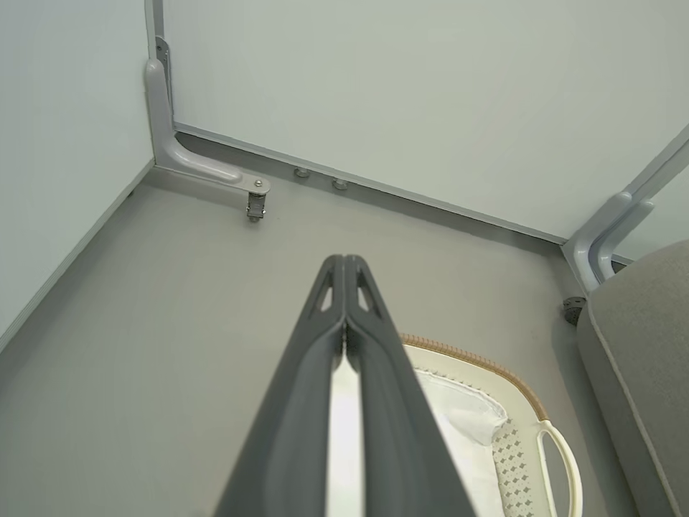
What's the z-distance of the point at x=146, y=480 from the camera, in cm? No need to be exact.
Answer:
39 cm.
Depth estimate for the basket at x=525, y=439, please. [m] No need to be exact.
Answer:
0.43 m.
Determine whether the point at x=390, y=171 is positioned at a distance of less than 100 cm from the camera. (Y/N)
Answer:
Y.
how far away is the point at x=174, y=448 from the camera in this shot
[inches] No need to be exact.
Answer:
17 in.
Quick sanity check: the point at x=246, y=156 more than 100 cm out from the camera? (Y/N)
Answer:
N.
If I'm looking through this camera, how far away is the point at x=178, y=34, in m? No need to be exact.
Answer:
0.57 m.
